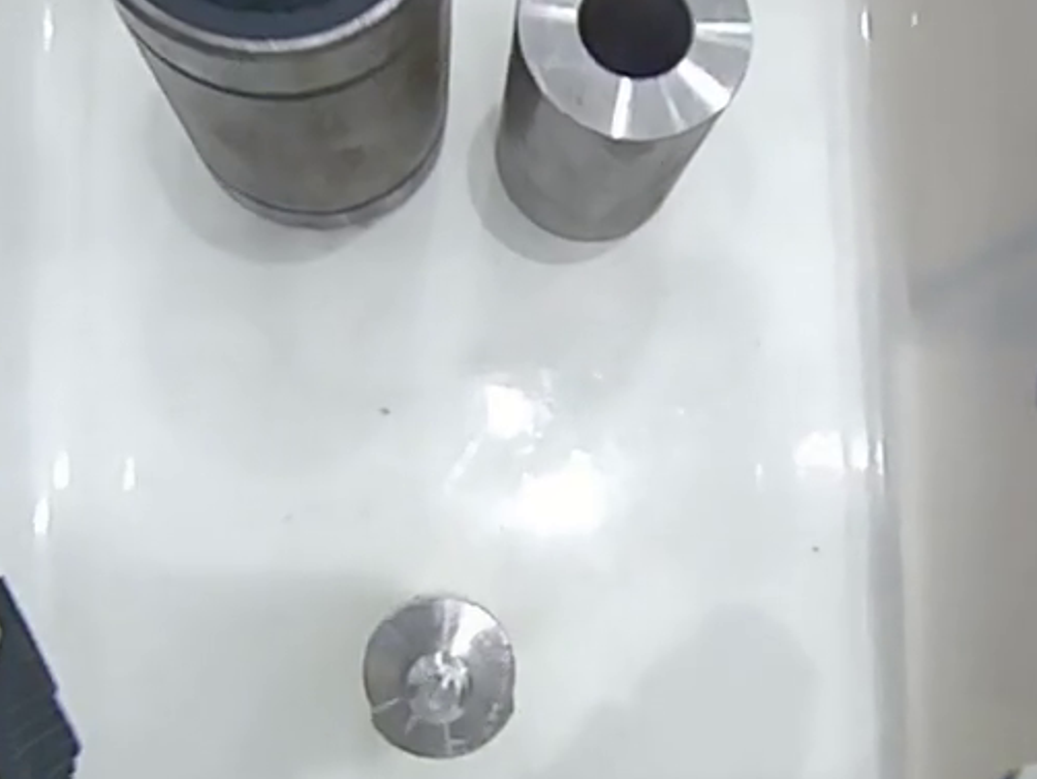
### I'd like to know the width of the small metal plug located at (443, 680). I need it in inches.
0.9 inches

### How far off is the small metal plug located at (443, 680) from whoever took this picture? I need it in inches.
5.9 inches

